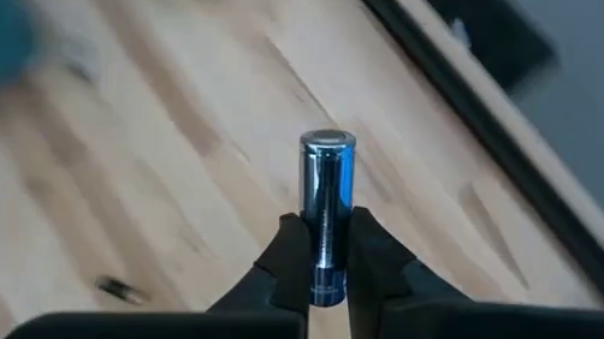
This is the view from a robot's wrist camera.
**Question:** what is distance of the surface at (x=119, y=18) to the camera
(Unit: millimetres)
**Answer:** 410

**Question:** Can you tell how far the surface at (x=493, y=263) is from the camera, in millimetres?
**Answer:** 366

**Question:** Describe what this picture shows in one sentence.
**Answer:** A black gripper holds a shiny, dark blue and silvery cylinder that looks like a battery above a blurry, light wooden surface with a small dark object lying on it.

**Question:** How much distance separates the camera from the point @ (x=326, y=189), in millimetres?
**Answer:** 93

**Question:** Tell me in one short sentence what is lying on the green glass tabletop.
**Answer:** The surface isn't green glass but light brown wood, and a small dark object is lying on it.

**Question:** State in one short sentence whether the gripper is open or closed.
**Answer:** The gripper is closed on a shiny cylindrical object.

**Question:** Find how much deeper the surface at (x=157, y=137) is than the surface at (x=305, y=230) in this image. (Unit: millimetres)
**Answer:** 303

